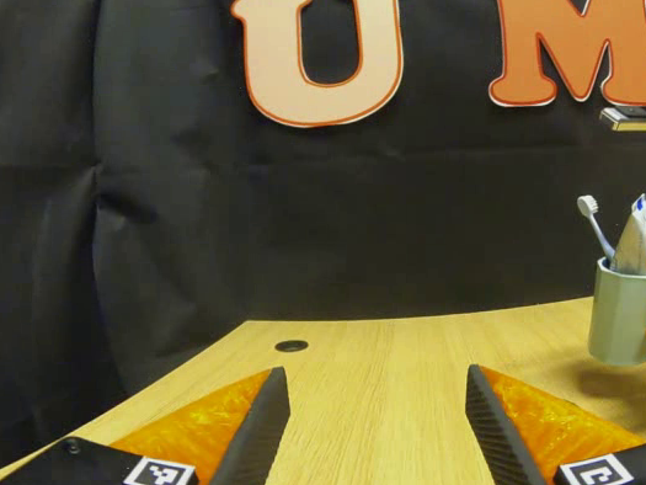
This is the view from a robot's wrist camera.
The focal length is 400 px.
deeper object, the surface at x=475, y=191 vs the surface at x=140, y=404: The surface at x=475, y=191
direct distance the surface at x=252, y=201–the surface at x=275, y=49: 31.0 cm
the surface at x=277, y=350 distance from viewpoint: 60.3 cm
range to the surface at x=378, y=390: 43.2 cm
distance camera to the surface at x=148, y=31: 58.5 cm
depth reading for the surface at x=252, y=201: 70.2 cm
